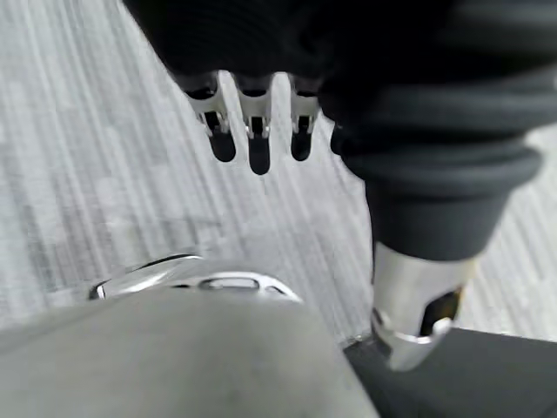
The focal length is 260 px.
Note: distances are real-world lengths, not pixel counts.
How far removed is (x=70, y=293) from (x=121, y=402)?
1.619ft

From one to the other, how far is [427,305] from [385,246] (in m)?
0.023

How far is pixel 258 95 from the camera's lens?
0.384ft

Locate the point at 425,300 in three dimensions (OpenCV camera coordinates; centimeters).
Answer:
(3.9, 2.4, 7.3)

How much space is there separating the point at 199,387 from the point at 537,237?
118.3 centimetres

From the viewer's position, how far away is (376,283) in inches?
3.19

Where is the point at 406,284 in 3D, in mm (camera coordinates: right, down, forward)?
(32, 18, 70)

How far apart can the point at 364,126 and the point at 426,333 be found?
2.64 inches

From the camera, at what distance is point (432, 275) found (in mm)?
67

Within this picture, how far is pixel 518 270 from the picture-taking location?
849 millimetres

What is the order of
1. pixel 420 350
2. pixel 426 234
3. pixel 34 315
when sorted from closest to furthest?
1. pixel 426 234
2. pixel 420 350
3. pixel 34 315

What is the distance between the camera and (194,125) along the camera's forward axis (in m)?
0.621

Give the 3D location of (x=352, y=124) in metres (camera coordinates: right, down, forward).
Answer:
(0.017, -0.024, 0.068)

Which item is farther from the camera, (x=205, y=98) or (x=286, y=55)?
(x=205, y=98)

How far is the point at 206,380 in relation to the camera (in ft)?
0.413

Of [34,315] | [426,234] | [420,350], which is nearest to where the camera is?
[426,234]

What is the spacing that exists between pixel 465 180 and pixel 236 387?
0.421 feet

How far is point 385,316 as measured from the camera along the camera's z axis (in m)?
0.084

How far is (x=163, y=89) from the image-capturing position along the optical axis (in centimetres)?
62.0

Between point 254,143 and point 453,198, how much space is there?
5.25 inches

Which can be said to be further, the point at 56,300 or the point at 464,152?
the point at 56,300

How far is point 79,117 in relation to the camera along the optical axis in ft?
1.837
